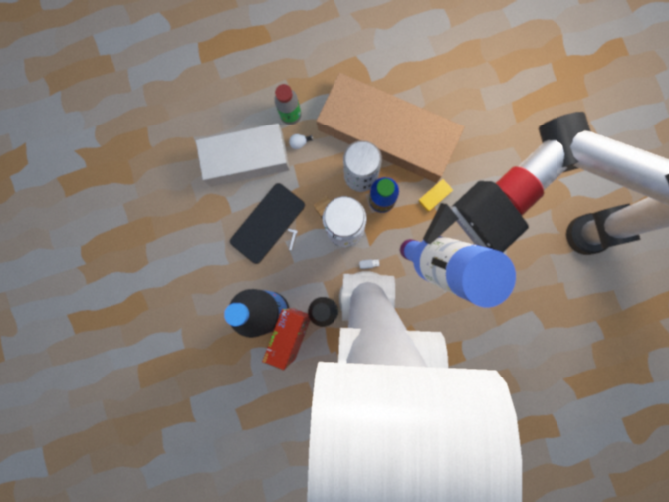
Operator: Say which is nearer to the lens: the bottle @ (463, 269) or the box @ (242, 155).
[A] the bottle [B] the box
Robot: [A]
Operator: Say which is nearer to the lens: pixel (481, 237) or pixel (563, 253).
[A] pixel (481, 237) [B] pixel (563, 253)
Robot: [A]
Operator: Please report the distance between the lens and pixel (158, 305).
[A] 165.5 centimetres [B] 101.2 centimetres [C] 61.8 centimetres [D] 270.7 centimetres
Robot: [B]
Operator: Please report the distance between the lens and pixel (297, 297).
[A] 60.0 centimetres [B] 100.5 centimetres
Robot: [B]
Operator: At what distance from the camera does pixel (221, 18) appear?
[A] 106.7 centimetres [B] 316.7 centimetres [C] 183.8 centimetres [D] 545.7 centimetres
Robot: [A]
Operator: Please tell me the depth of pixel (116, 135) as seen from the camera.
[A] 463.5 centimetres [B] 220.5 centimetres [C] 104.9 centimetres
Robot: [C]
